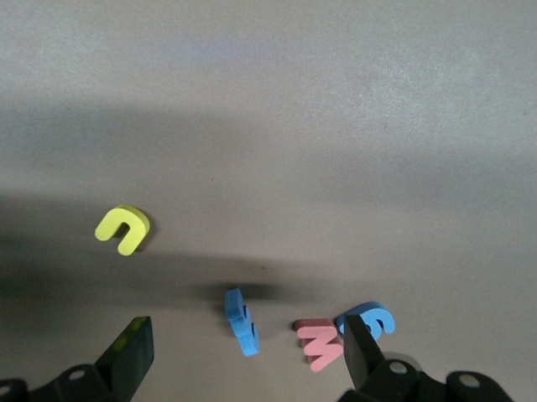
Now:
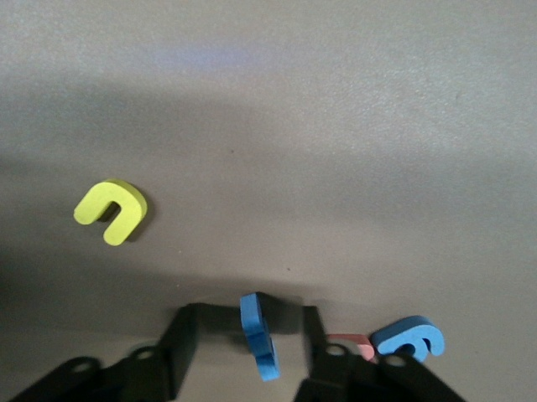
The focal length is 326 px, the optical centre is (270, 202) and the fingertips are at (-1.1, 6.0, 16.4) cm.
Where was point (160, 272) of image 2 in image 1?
[162, 274]
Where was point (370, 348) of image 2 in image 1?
[333, 329]
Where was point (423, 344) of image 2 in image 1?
[377, 324]
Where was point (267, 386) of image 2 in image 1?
[248, 359]
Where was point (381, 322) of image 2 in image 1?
[343, 308]
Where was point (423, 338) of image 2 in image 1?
[376, 319]
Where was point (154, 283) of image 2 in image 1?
[159, 283]
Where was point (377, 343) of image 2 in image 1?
[340, 325]
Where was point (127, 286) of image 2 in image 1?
[137, 286]
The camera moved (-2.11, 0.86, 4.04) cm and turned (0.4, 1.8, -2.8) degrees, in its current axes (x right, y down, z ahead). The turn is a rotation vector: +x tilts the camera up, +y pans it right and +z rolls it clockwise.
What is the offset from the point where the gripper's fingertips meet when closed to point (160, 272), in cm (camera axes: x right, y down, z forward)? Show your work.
Match in image 1: (162, 274)
Lens distortion: small
Without the rotation = (162, 274) rotated by (-0.4, -1.8, 2.8) degrees = (147, 272)
Shift in x = 147 - 160 = -13 px
Pixels from centre = 147 - 270 = -123 px
Depth = (focal length · move right - pixels from centre · move ahead) / shift = (326 · (-2.11) - (-123) · 4.04) / (-13) = (-687.86 - (-496.92)) / (-13) = -190.94 / (-13) = 14.7 cm
Right of the camera = (x - centre x) · depth / focal length = (160 - 270) · 14.7 / 326 = -5.0 cm
Down from the camera = (y - centre y) · depth / focal length = (272 - 202) · 14.7 / 326 = 3.2 cm
From the fingertips = (right, down, depth) - fingertips = (-5.0, 3.2, 14.7) - (-1.1, 6.0, 16.4) = (-3.9, -2.8, -1.7) cm
Between the fingers? no
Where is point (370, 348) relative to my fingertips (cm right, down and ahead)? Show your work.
Match in image 1: (333, 329)
Lens distortion: small
Without the rotation = (333, 329) rotated by (-0.4, -1.8, 2.8) degrees = (316, 334)
Shift in x = 316 - 370 = -54 px
Pixels from centre = 316 - 270 = 46 px
Depth = (focal length · move right - pixels from centre · move ahead) / shift = (326 · (-2.11) - 46 · 4.04) / (-54) = (-687.86 - 185.84) / (-54) = -873.7 / (-54) = 16.2 cm
Right of the camera = (x - centre x) · depth / focal length = (370 - 270) · 16.2 / 326 = 5.0 cm
Down from the camera = (y - centre y) · depth / focal length = (348 - 202) · 16.2 / 326 = 7.3 cm
From the fingertips = (right, down, depth) - fingertips = (5.0, 7.3, 16.2) - (-1.1, 6.0, 16.4) = (6.1, 1.3, -0.2) cm
Between the fingers? no
